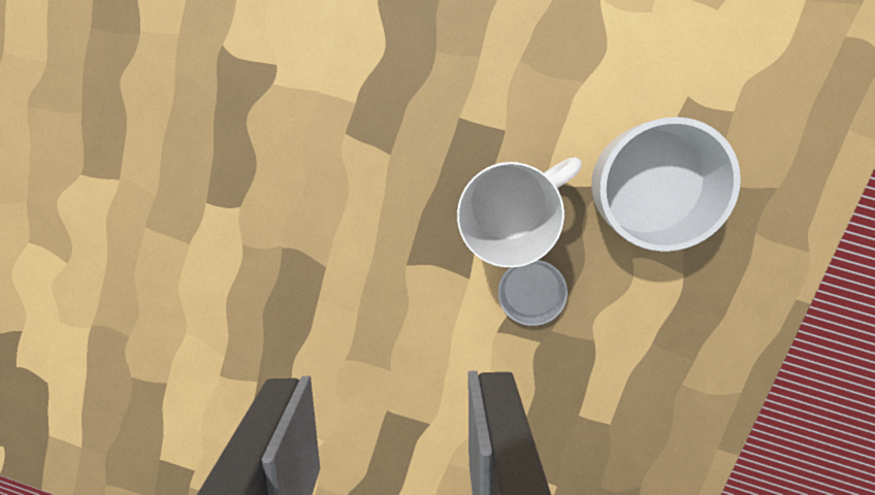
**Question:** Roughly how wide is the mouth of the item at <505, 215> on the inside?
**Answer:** 7.2 centimeters

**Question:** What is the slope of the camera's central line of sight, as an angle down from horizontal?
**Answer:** 77 deg

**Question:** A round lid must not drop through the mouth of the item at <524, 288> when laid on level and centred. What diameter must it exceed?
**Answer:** 5.8 centimeters

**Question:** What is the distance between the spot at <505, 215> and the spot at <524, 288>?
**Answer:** 7.1 centimeters

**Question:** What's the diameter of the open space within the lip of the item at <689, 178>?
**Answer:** 9.1 centimeters

